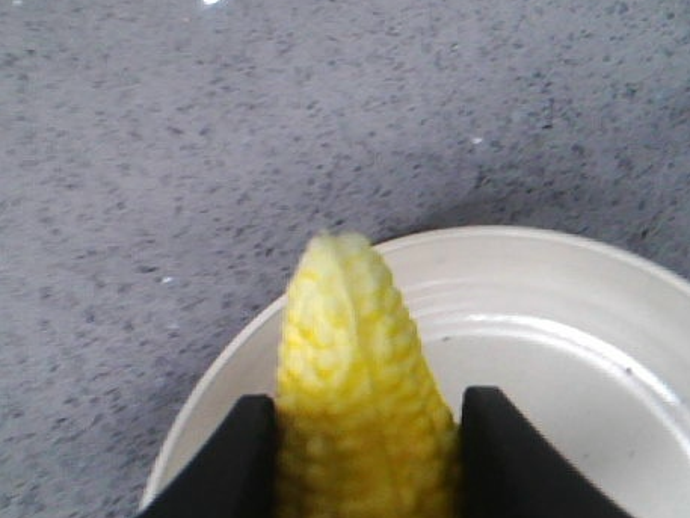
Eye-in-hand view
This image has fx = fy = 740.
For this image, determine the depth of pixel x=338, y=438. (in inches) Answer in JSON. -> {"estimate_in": 3.9}
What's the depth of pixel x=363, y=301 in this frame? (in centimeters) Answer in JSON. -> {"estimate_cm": 10.7}
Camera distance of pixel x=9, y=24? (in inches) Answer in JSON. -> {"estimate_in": 11.3}
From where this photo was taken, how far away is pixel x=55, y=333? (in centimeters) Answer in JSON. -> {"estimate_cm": 25.8}
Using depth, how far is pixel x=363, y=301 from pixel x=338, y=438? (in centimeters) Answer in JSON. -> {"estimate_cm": 2.0}
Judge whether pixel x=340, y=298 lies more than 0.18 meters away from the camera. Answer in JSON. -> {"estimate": false}
